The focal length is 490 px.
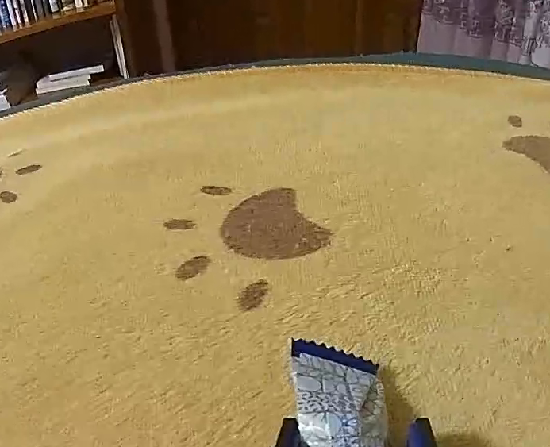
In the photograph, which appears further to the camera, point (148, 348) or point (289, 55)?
point (289, 55)

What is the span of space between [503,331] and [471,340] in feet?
0.041

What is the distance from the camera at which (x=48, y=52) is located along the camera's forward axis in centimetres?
145.4

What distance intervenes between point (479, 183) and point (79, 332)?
17.2cm

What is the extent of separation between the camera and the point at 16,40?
55.31 inches

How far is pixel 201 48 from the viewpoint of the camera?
1.529 meters

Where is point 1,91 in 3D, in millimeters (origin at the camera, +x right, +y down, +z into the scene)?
(-882, -454, 1361)

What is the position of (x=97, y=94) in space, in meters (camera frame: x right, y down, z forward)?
(-0.113, -0.084, 0.288)

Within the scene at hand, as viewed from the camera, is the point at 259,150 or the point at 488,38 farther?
the point at 488,38

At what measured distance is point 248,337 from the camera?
5.92 inches

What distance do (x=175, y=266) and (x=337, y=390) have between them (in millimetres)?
81

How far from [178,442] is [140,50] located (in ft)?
4.727

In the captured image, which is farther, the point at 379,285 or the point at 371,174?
the point at 371,174

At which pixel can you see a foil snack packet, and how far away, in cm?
[338, 428], 11.1 cm

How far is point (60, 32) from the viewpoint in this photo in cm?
140.5

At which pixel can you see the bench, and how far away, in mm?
(437, 269), 165 mm

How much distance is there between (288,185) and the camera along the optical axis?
206 millimetres

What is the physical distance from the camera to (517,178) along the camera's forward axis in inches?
8.05

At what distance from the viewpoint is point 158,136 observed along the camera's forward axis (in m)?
0.246
